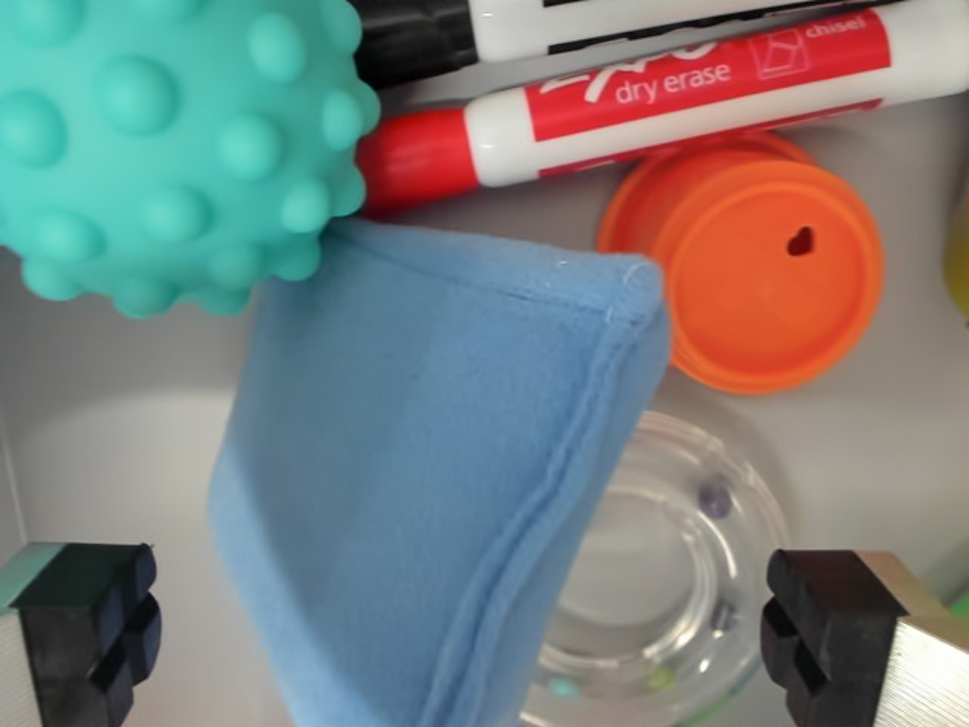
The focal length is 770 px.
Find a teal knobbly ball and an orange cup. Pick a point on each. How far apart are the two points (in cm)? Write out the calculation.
Teal knobbly ball: at (179, 135), depth ≈ 10.0 cm
Orange cup: at (765, 243), depth ≈ 13.1 cm
Gap in the image plane ≈ 8.7 cm
Depth gap = 13.1 − 10.0 = 3.1 cm
Total distance = √(gap in the image plane² + depth gap²) = √(8.7² + 3.1²) = 9.2 cm
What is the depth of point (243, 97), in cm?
10.2
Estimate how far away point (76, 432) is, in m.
0.162
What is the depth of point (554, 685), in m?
0.187
